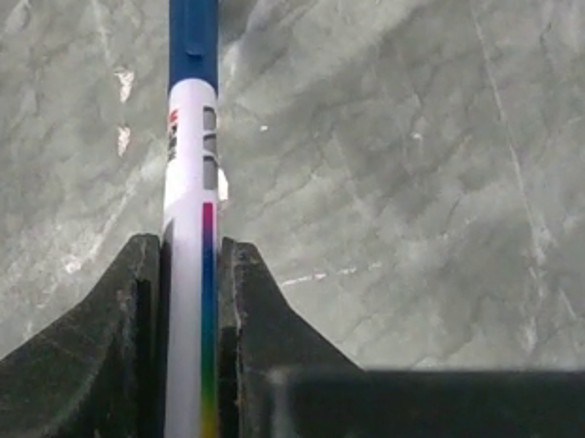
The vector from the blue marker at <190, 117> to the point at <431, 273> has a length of 6.3 cm.
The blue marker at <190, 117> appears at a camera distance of 16.9 cm.
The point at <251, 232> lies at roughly 19.9 cm from the camera.
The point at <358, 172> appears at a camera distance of 19.0 cm.
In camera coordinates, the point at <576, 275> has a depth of 17.2 cm.
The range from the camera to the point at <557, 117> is 17.4 cm.
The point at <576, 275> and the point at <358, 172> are 5.1 cm apart.
